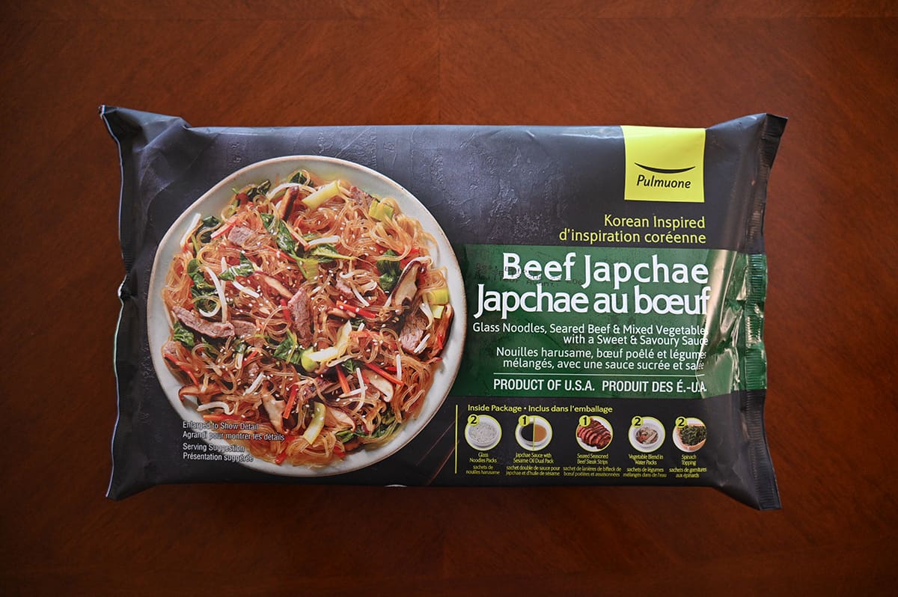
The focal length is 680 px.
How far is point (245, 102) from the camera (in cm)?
42.6
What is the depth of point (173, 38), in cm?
42.9
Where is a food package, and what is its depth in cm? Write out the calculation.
Position in the image: (445, 305)
Endpoints: (122, 300), (763, 310)
Size in the image = √((763 - 122)² + (310 - 300)²) = 641 px
Real size ≈ 35.3 cm
Depth = focal length · real size / size in the image = 680 · 35.3 / 641 = 37.4 cm
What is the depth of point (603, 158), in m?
0.377
